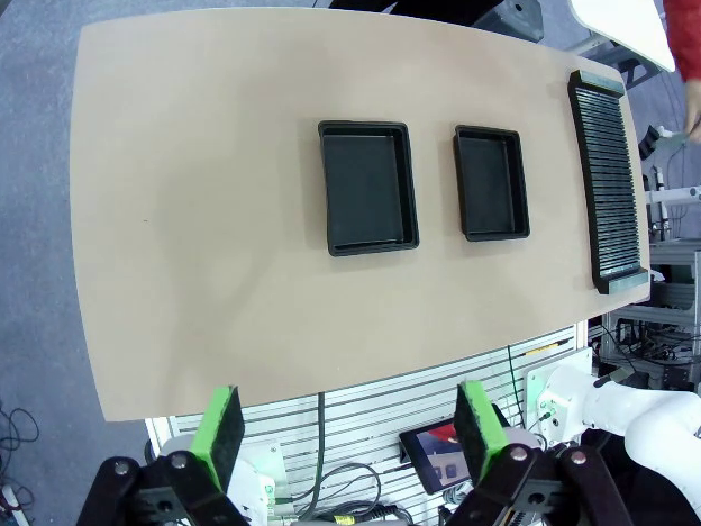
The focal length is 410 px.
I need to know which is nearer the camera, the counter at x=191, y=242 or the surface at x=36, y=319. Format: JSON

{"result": "counter at x=191, y=242"}

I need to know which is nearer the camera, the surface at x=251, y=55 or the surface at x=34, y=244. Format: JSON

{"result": "surface at x=251, y=55"}

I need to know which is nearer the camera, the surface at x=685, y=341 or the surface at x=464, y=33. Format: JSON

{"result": "surface at x=464, y=33"}

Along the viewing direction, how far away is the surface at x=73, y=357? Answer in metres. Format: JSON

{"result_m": 1.179}

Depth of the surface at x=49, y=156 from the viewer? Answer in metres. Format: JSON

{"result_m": 1.128}

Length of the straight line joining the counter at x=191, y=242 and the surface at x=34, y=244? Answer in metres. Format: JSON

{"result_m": 1.093}

